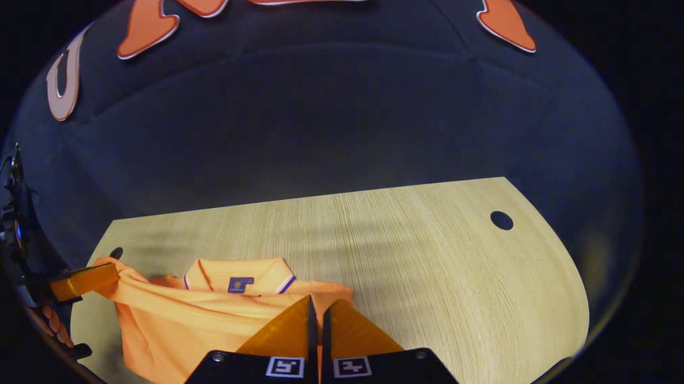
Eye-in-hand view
Input: What distance separates pixel x=191, y=62 from the camera? A rough figure will do.
Output: Approximately 18 centimeters.
Input: How far into the scene is the purple-trimmed collar, counting from the camera? A rough figure will do.
Output: The depth is 26 centimeters.
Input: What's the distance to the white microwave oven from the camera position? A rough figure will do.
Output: I don't see any white microwave oven in this image.
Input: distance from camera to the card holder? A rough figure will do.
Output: The camera can't see the card holder from here.
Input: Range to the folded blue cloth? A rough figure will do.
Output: No folded blue cloth in view, so I can't say.
